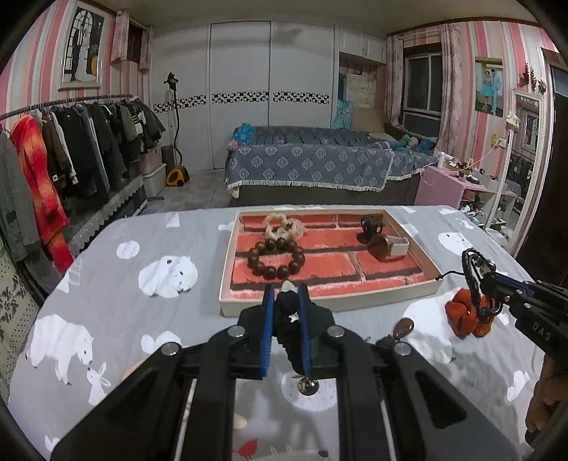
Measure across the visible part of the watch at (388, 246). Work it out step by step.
Physical size ≈ 3.9 cm
Endpoints: (387, 258), (390, 235)
Size in pixels = √((390 - 387)² + (258 - 235)²) = 23 px
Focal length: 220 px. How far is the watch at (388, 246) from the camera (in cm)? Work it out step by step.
Distance from the camera = focal length · physical size / size in pixels = 220 · 3.9 / 23 = 37.3 cm
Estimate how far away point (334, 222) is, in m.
0.48
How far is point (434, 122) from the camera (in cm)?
224.5
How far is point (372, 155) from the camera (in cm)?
157.5
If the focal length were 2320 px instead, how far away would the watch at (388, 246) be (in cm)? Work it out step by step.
Distance from the camera = focal length · physical size / size in pixels = 2320 · 3.9 / 23 = 393.4 cm
